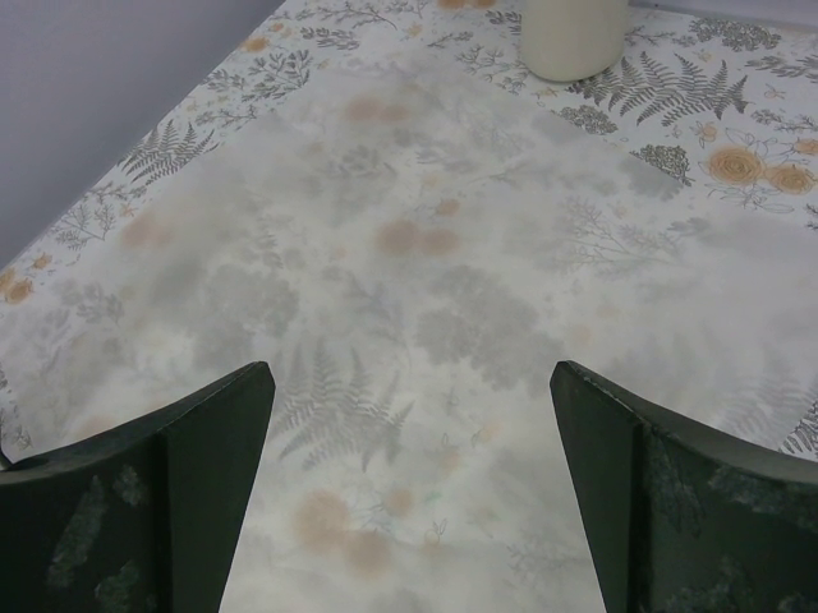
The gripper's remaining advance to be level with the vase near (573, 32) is 0.394 metres.
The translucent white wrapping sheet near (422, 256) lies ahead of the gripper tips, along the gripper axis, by 0.232 metres.
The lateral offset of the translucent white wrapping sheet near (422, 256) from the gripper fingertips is 0.010 metres to the right.
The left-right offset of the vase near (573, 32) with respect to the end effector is 0.145 metres to the right.
